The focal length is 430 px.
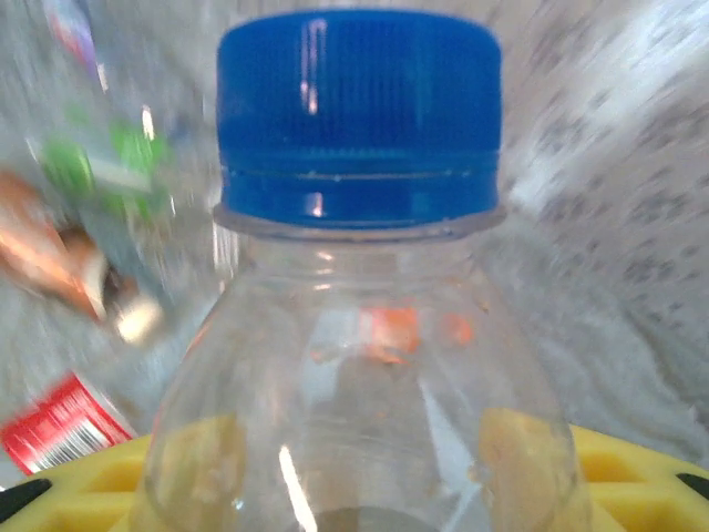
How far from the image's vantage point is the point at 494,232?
0.467m

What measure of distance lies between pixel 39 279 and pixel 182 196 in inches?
4.43

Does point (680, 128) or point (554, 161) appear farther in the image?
point (554, 161)

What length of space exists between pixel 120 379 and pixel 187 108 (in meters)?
0.258

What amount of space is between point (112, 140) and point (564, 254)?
1.502 ft

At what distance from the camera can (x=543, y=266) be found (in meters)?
0.467

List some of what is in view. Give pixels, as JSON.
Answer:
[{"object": "blue-capped bottle", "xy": [357, 277]}]

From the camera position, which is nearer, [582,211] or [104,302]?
[104,302]

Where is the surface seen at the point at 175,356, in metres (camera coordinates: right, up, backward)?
(-0.136, -0.068, -0.326)

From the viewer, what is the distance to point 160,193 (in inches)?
12.77

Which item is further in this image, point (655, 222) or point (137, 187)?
point (655, 222)

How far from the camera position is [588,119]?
385 mm

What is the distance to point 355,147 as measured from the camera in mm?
72

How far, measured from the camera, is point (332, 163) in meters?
0.073

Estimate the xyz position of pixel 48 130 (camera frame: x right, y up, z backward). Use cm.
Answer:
(-26.3, 11.7, -36.6)

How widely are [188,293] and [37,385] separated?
0.382 feet

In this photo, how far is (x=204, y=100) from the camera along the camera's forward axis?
0.424 metres

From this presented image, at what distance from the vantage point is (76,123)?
1.029 feet
